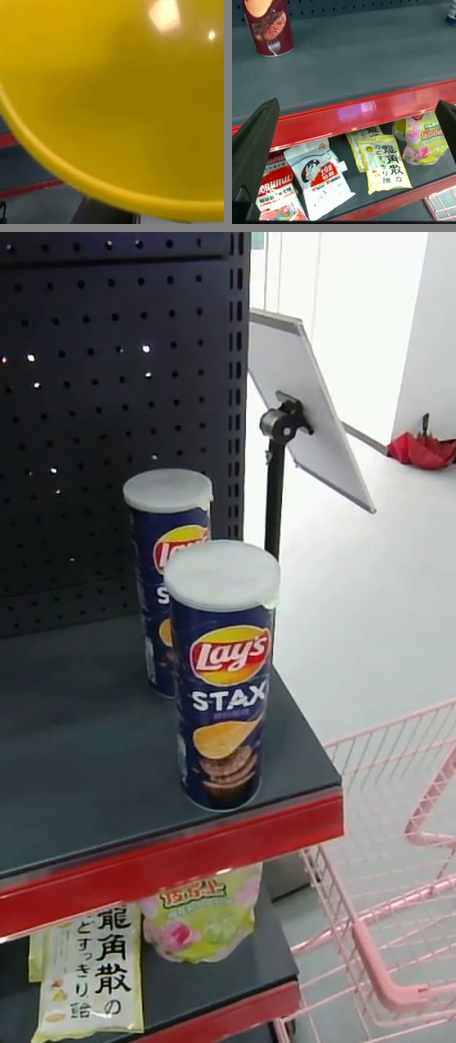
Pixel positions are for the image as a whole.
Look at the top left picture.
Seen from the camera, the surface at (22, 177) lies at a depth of forty-four inches.
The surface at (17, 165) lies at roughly forty-four inches from the camera.
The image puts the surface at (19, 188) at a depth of forty-three inches.
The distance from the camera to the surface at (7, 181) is forty-three inches.
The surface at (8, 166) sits forty-four inches from the camera.
